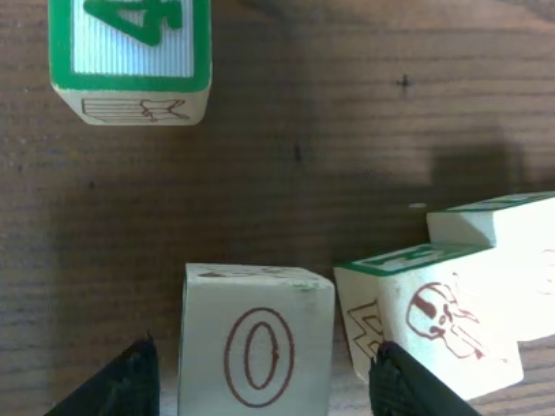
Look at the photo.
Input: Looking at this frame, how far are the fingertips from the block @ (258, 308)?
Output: approximately 1.7 cm
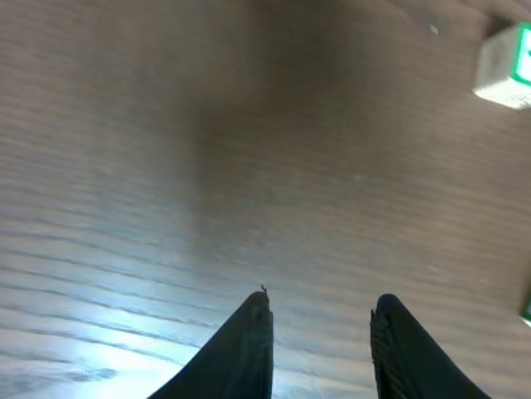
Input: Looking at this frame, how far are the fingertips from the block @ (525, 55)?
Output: approximately 15.9 cm
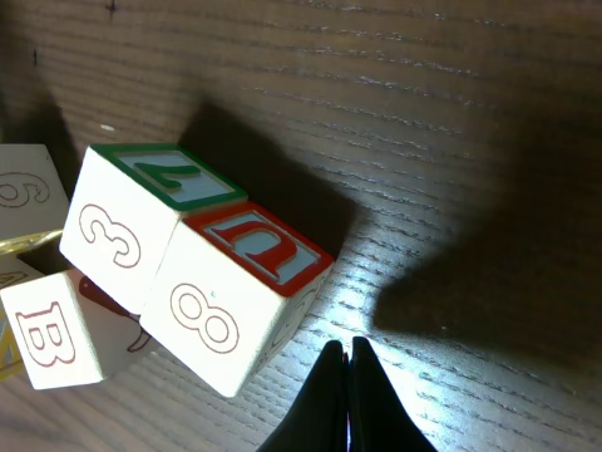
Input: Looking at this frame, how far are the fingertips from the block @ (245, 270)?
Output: approximately 3.4 cm
